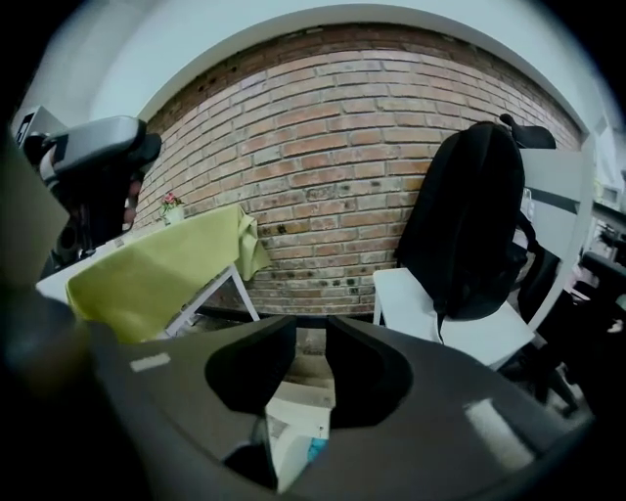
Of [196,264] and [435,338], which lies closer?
[435,338]

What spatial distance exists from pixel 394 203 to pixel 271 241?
0.521m

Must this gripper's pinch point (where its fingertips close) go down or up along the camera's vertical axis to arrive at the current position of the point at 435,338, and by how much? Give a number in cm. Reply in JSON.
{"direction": "down", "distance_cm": 15.1}

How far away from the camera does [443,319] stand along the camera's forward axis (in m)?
0.254

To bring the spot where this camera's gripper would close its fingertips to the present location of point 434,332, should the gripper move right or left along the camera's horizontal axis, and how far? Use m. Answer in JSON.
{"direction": "right", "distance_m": 0.280}

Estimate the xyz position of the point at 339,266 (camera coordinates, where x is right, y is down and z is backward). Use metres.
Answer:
(0.115, 0.097, -0.634)

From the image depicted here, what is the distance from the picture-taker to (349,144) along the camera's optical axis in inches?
17.49

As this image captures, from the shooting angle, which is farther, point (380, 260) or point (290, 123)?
point (380, 260)

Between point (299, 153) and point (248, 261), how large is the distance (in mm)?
488

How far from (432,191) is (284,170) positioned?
49.6 cm

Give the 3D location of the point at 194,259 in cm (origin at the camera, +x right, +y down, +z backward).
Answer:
(-32.7, 4.2, -34.0)

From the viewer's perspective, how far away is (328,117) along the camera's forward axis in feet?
1.369

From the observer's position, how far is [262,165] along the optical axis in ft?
1.679

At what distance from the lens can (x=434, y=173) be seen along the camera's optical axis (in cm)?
33.8

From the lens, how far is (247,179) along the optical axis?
0.539 m

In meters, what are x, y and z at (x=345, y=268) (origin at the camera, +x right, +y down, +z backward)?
(0.141, 0.106, -0.633)

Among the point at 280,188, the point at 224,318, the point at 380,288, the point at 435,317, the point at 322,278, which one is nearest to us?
the point at 435,317

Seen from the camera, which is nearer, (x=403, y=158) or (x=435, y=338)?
(x=435, y=338)

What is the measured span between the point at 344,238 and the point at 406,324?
37.1 cm

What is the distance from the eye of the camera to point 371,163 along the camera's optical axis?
1.504 feet

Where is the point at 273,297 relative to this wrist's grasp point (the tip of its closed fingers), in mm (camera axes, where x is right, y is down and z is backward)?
(-214, 242, -665)

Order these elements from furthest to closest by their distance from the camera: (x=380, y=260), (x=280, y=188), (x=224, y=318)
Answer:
(x=224, y=318) > (x=380, y=260) > (x=280, y=188)

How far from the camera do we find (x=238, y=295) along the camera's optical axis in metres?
0.809

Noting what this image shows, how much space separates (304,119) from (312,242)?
464 millimetres

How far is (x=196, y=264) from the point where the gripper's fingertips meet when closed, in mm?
395

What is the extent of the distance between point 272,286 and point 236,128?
0.740 meters

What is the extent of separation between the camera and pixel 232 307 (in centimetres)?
87.4
